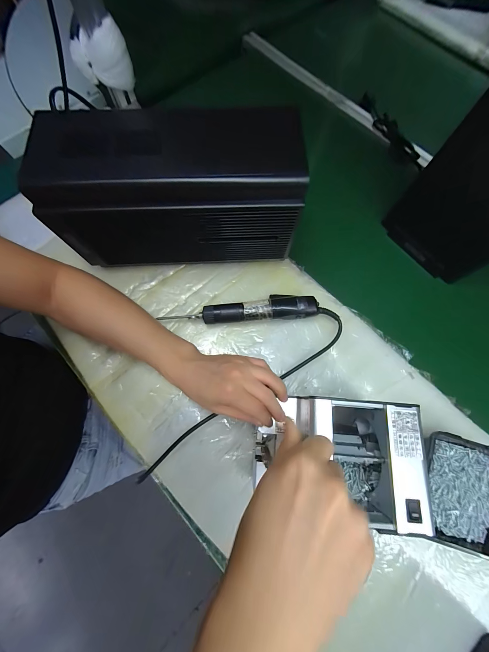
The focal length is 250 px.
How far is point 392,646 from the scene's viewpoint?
0.33 metres

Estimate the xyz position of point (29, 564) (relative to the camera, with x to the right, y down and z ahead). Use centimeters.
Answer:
(-83.2, 92.4, 95.7)

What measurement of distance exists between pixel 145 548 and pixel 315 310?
1.24 metres

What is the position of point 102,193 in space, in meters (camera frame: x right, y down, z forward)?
(-0.179, -0.167, 0.311)

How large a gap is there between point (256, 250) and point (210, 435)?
31.2 centimetres

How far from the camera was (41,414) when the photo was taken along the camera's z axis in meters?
0.40

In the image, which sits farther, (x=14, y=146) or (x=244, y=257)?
(x=14, y=146)

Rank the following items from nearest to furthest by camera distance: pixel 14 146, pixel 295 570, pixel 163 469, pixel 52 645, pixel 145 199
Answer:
1. pixel 295 570
2. pixel 145 199
3. pixel 163 469
4. pixel 14 146
5. pixel 52 645

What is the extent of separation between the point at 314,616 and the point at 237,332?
346 millimetres

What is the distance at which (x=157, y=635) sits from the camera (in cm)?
90.8

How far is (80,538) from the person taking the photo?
3.335 feet

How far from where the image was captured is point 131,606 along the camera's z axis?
933mm

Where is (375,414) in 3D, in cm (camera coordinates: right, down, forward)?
(16.1, 10.8, 30.3)

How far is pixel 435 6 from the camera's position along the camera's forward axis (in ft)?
2.37

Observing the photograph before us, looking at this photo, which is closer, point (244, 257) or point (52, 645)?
point (244, 257)

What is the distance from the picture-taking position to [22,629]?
0.91 meters

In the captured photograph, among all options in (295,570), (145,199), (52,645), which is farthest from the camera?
(52,645)

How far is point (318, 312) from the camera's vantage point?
0.43 metres

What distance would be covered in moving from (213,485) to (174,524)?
97.3 centimetres

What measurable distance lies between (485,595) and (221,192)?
25.81 inches

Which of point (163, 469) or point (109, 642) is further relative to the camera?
point (109, 642)

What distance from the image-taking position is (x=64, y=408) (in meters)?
0.41

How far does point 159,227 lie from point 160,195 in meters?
0.05
